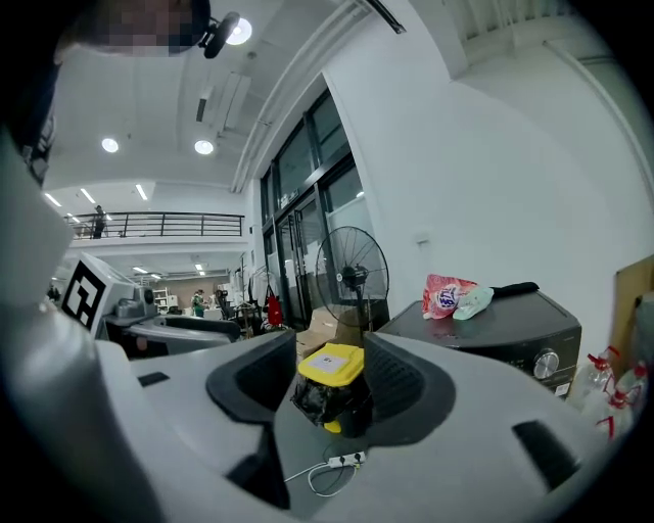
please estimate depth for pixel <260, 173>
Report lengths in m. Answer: 4.371m
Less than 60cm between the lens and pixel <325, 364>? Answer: No
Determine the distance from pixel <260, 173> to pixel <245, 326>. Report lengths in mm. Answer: 4470mm
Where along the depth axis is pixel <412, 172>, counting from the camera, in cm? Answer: 101.7cm
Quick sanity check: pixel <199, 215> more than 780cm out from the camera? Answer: No
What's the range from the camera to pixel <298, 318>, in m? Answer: 2.897m
